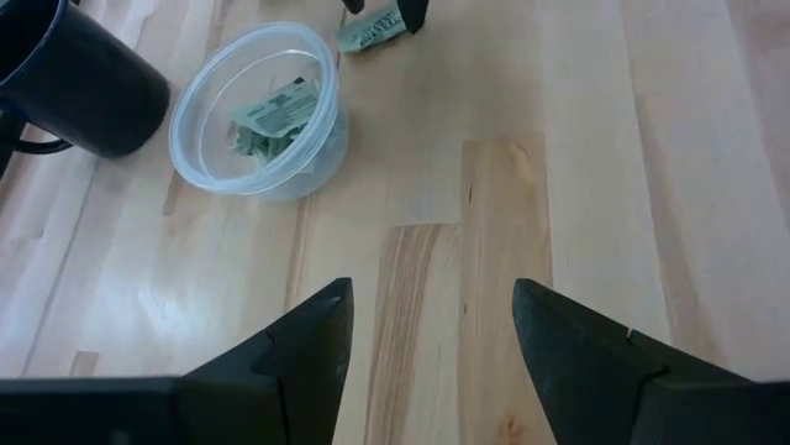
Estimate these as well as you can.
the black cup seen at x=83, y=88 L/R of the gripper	Left.
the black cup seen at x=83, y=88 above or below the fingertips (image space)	Above.
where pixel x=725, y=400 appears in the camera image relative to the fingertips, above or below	Below.
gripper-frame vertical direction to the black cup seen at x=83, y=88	Up.
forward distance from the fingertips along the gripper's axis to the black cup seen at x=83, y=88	7.5in.
